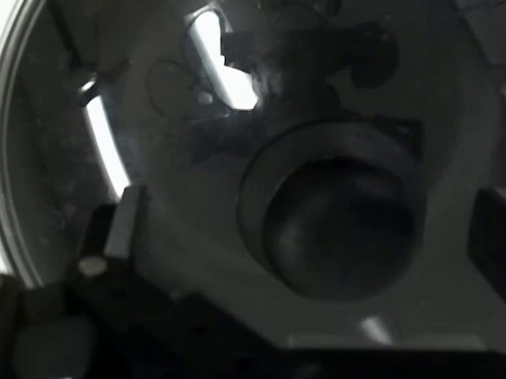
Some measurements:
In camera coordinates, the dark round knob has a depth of 156 mm.
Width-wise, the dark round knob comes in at 41 mm.
